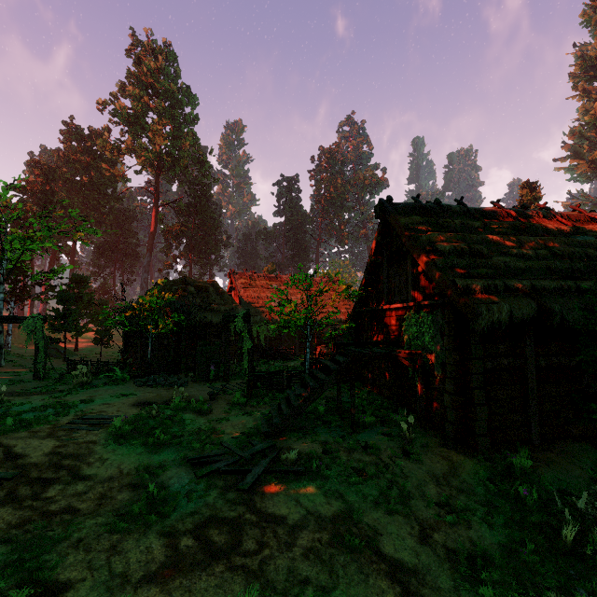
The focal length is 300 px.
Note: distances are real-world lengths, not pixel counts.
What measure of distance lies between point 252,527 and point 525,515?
5.18 m

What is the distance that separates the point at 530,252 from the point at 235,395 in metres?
11.8

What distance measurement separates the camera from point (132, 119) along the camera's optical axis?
173ft

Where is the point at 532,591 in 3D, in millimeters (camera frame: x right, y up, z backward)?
(3299, -4142, -4215)

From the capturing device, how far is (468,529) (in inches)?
210

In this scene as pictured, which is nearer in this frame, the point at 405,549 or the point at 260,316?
the point at 405,549

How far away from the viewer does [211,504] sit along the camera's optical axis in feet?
17.6

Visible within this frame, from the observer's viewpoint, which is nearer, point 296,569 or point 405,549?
point 296,569

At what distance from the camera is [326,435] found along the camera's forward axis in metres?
8.26

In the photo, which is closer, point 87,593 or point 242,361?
point 87,593

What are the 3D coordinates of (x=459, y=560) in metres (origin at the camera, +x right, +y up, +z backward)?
(2.54, -4.13, -4.71)

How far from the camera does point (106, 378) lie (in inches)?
680

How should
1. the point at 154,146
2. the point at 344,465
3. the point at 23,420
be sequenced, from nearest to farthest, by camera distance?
the point at 344,465 < the point at 23,420 < the point at 154,146

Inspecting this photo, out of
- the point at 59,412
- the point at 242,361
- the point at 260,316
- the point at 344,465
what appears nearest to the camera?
the point at 344,465

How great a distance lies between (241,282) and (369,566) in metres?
24.9

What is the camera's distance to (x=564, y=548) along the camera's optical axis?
5.02 meters

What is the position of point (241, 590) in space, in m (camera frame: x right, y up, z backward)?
(-0.74, -3.76, -3.85)

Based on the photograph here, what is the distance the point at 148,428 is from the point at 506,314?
1012cm

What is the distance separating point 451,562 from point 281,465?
132 inches

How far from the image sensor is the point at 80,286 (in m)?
34.4

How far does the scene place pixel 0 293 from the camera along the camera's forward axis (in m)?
21.6

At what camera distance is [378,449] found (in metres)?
7.41

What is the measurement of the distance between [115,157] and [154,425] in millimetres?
55956
